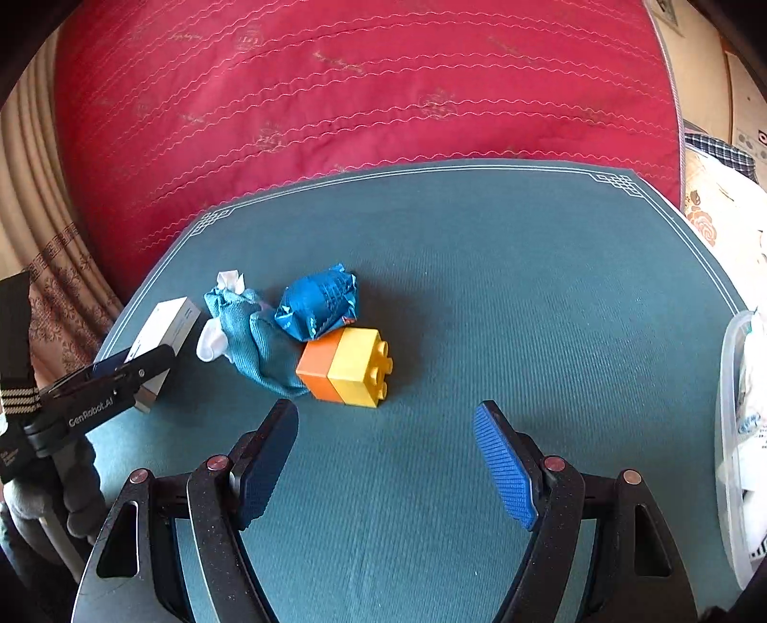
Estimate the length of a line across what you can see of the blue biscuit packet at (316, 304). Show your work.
True span ~ 4.6 cm
Endpoints: (276, 322), (356, 287)
Span in the image = sqrt((356 - 276)**2 + (322 - 287)**2) = 87 px
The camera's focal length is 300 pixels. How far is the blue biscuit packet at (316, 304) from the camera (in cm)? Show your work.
Depth = focal length * true span / span in the image = 300 * 4.6 / 87 = 15.9 cm
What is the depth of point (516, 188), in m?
0.292
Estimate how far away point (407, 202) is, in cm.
30.4
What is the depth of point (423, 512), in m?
0.118
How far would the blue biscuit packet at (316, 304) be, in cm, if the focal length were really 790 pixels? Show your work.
Depth = focal length * true span / span in the image = 790 * 4.6 / 87 = 41.8 cm
